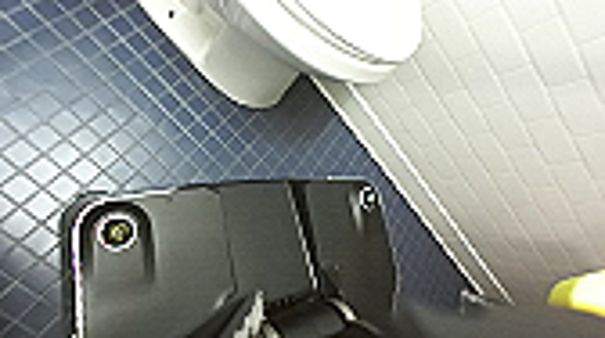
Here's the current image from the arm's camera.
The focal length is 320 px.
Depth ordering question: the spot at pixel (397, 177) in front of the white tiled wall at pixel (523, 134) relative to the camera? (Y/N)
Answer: N
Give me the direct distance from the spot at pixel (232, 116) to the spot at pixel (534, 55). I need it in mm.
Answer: I'd say 756 millimetres.
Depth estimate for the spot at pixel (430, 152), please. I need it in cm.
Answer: About 109 centimetres.
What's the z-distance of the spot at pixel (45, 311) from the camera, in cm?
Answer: It's 64 centimetres away.
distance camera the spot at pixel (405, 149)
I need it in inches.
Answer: Around 45 inches.
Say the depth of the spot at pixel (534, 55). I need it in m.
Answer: Its depth is about 0.71 metres.
